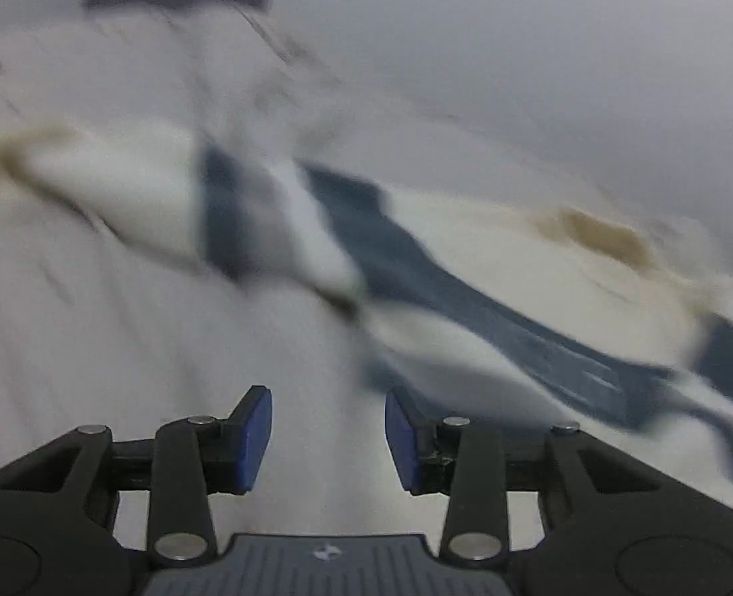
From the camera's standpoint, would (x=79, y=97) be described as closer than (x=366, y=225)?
No

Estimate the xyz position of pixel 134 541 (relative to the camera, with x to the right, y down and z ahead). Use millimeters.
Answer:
(-102, 110, 188)

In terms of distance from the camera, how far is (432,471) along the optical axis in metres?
0.105

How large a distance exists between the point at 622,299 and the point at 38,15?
217.8 cm

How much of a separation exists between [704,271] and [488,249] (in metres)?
0.447

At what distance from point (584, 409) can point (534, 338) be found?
0.263ft

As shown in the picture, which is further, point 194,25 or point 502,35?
point 502,35

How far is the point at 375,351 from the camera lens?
33.0cm

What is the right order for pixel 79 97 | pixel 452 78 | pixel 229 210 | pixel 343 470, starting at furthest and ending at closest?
1. pixel 452 78
2. pixel 79 97
3. pixel 229 210
4. pixel 343 470

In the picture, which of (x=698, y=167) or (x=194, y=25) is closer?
(x=194, y=25)

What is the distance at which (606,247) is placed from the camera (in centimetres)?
57.0

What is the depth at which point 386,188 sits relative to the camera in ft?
1.760

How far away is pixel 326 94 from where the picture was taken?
76.8 centimetres

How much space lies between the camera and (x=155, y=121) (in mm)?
520

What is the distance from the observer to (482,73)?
1.196 m

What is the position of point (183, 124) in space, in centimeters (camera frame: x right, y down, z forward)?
(-21.0, -20.1, 52.8)

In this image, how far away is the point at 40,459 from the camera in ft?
0.257

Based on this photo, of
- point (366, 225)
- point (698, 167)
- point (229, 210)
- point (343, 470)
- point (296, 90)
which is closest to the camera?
point (343, 470)

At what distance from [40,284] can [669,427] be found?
1.542ft

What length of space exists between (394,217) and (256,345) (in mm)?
214

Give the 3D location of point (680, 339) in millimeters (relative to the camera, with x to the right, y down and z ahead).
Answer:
(353, 48, 481)

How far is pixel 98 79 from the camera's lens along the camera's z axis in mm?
582

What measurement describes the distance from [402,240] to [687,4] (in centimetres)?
107.2
